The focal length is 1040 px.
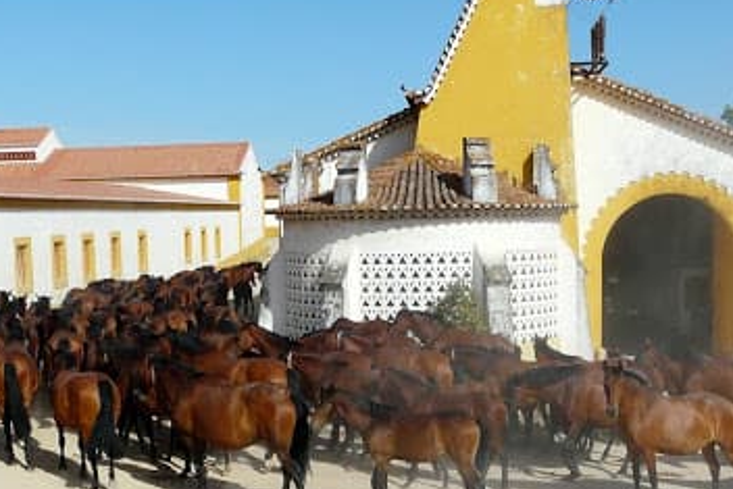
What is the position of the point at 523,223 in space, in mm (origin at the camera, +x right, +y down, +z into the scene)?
(2672, -345, 17843)

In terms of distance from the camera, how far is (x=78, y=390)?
36.4ft

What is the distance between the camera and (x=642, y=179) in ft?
65.2

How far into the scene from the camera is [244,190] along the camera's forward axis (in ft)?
177

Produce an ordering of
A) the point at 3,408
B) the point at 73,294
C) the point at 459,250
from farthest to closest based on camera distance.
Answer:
the point at 73,294 → the point at 459,250 → the point at 3,408

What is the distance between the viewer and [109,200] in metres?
33.9

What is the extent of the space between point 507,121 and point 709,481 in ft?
34.2

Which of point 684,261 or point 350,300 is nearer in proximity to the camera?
point 350,300

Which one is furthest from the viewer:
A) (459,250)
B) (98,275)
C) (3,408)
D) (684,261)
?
(98,275)

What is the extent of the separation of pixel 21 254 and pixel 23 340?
1317cm

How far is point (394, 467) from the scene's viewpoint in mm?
12212

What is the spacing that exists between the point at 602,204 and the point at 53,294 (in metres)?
16.2

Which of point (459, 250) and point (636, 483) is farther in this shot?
point (459, 250)

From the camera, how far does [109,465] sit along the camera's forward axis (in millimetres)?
11518

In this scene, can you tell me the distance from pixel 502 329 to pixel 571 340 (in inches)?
119

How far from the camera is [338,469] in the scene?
12028 millimetres

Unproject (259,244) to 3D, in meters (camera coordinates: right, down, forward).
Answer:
(-5.62, 0.02, 54.79)

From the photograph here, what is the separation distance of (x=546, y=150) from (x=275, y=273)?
558cm

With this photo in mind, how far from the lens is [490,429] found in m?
10.5

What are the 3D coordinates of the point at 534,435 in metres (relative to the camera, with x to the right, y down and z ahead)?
(2.22, 2.53, 13.65)

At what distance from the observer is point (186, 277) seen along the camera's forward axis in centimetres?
2579

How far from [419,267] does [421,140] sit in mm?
4347

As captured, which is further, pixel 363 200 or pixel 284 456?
pixel 363 200
